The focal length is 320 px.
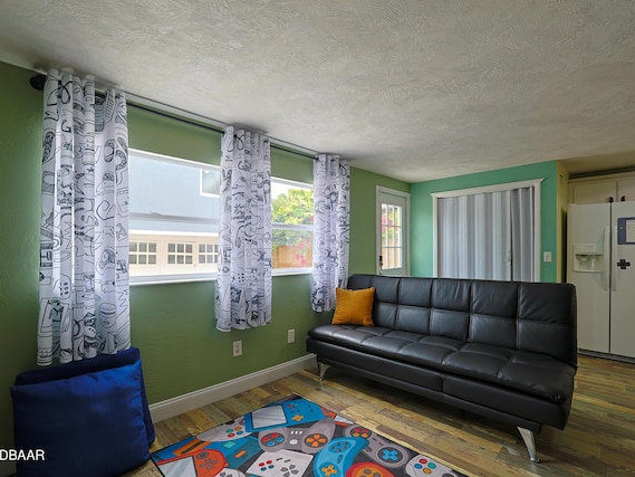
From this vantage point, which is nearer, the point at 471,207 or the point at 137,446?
the point at 137,446

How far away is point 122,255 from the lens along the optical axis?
202cm

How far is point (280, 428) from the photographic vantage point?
2.20 meters

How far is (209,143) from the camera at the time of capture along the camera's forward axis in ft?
8.53

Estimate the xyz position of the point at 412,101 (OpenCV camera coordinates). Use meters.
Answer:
(0.66, -0.95, 2.21)

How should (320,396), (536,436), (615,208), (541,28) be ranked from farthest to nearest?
(615,208), (320,396), (536,436), (541,28)

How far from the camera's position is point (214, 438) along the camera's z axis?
81.9 inches

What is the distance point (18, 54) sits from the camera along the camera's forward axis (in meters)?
1.64

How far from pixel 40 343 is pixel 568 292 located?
3455 mm

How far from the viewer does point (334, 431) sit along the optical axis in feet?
7.10

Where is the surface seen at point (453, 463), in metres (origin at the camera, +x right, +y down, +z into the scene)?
(0.79, 1.30, 1.86)

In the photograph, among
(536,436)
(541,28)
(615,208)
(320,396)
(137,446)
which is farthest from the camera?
(615,208)

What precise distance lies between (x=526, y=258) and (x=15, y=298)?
4.80 metres

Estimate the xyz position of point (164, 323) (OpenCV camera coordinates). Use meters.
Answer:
(-1.13, 0.62, 2.31)

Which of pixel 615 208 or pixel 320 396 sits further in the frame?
pixel 615 208

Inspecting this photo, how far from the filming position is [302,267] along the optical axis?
3431 millimetres

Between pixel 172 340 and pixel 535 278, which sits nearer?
pixel 172 340

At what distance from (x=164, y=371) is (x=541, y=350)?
2.77 m

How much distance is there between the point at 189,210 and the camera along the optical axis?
8.23ft

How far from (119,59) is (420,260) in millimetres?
4359

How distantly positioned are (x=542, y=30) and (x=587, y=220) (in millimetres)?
3234

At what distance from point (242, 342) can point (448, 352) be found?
66.3 inches

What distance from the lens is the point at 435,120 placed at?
8.34 feet
